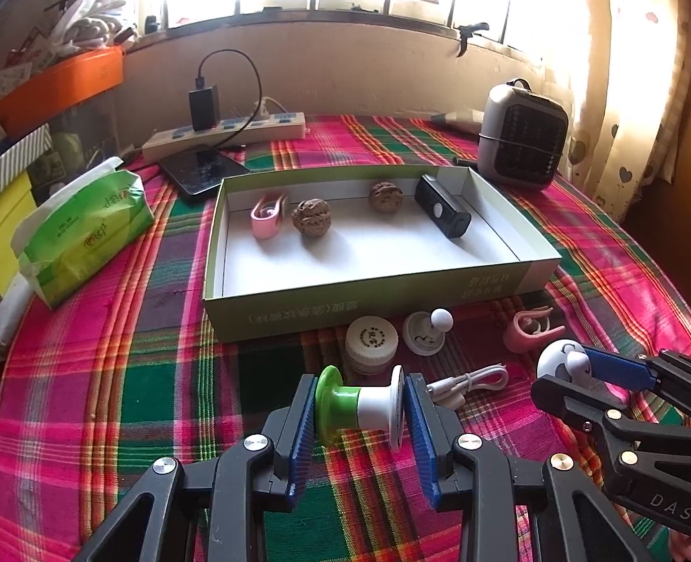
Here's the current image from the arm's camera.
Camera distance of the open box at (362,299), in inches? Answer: It's about 6.6 inches away.
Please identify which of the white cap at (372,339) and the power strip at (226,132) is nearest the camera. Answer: the white cap
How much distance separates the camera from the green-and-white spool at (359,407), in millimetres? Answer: Estimated at 103 millimetres.
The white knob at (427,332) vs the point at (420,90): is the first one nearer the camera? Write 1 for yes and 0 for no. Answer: 1
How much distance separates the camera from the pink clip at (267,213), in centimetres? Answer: 24.0 centimetres or so.
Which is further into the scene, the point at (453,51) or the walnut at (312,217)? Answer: The point at (453,51) is further away.
